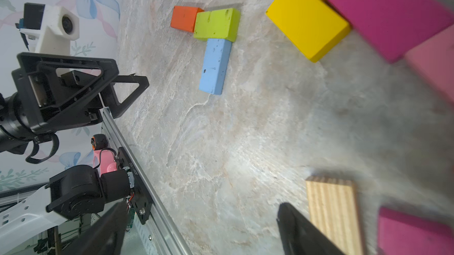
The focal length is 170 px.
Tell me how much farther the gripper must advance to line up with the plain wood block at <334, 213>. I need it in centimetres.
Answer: 2 cm ahead.
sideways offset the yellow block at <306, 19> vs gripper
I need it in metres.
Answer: 0.08 m to the right.
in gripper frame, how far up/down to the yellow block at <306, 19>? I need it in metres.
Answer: You'd move 0.09 m up.
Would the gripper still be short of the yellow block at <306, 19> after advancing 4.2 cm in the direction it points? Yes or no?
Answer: Yes
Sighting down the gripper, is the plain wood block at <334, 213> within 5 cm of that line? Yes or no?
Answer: No
